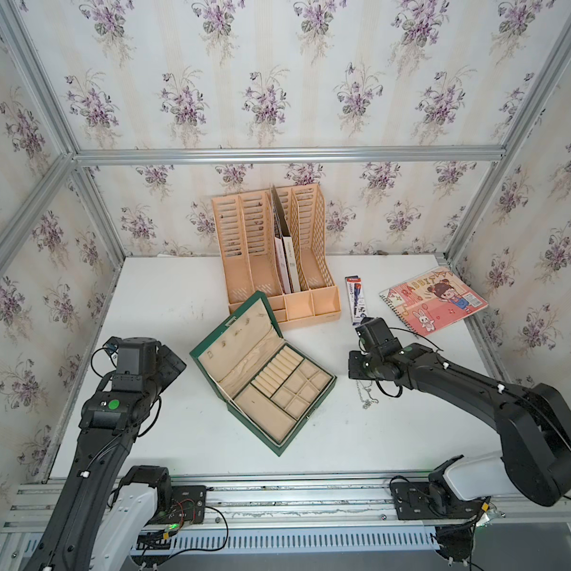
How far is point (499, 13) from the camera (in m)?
0.756
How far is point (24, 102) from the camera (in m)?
0.792
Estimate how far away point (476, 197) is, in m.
1.086
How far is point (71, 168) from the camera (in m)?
0.934
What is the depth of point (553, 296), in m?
0.853
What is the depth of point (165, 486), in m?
0.661
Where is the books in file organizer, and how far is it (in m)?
(287, 255), 0.902 m
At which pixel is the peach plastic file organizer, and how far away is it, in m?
(245, 227), 1.131 m
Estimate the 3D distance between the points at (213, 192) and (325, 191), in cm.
34.7
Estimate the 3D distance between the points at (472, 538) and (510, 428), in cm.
44.7
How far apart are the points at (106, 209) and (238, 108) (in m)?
0.538
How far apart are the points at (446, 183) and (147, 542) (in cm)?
121.4
